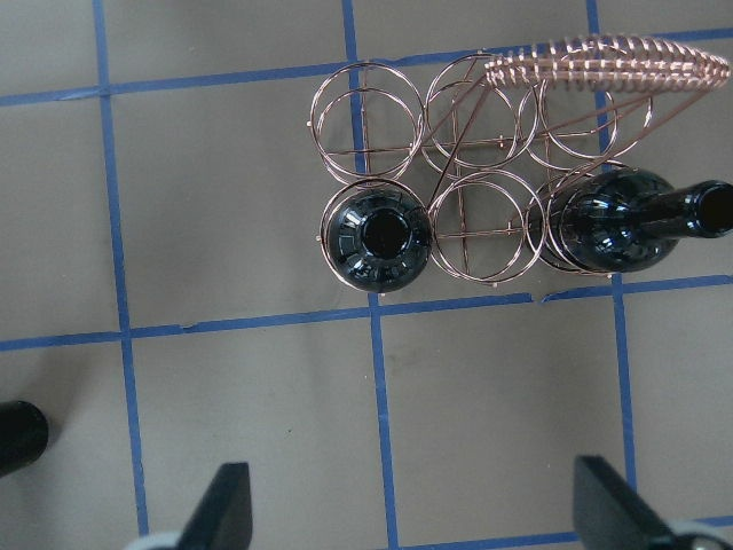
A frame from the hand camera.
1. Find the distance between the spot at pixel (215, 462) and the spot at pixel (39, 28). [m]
0.459 m
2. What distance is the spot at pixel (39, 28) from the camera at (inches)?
20.2 in
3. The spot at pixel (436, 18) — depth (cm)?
51.3 cm
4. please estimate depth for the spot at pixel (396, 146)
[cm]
51.4 cm
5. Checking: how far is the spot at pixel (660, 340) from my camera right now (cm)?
51.8 cm
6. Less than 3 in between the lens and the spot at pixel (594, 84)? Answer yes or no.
no
